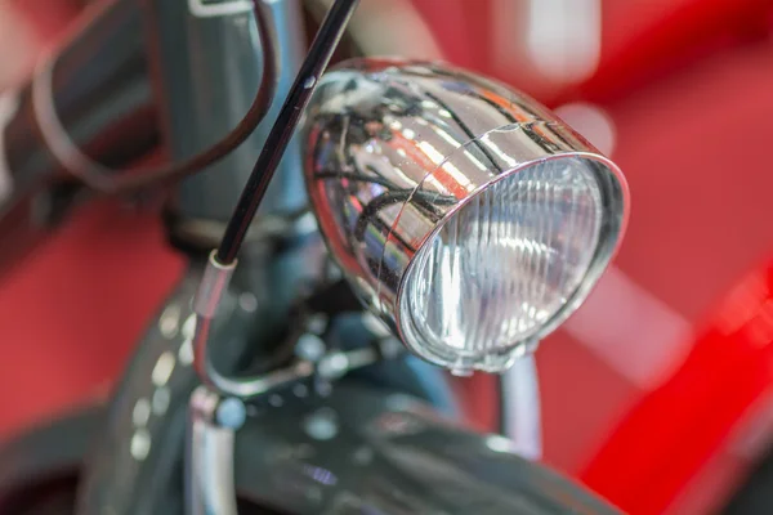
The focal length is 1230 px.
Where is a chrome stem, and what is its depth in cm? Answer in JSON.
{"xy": [523, 407], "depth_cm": 38.8}
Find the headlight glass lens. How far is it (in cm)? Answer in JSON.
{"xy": [506, 260], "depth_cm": 30.5}
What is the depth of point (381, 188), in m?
0.289
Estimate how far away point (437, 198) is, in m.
0.275
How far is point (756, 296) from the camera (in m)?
0.412
